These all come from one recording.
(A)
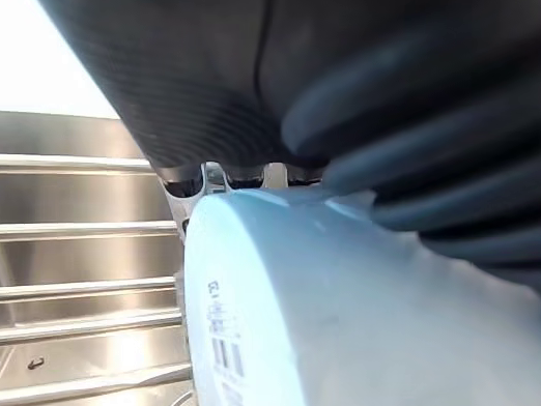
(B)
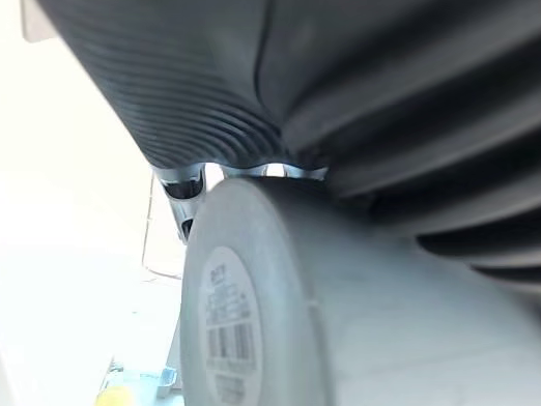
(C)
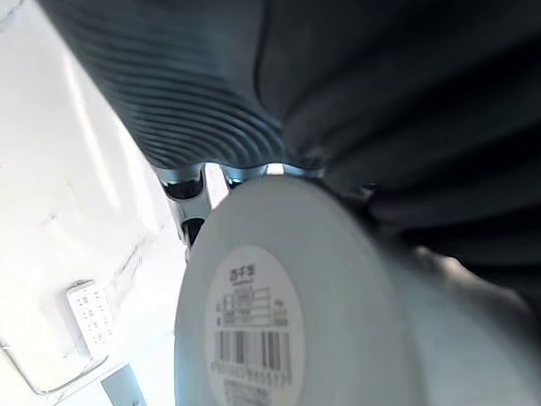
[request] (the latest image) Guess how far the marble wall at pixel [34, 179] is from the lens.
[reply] 59.5 cm.
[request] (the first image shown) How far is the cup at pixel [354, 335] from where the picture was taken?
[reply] 5.7 cm.
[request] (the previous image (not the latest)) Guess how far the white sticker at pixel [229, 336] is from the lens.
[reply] 7.9 cm.
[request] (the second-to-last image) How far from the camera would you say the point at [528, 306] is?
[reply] 6.1 cm.
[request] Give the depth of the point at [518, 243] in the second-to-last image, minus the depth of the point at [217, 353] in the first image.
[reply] -2.8 cm.
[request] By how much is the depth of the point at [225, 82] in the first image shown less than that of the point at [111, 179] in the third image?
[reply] 58.8 cm.
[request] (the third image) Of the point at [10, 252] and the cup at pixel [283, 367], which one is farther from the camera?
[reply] The point at [10, 252].
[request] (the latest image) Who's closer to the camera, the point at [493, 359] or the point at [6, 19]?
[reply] The point at [493, 359].
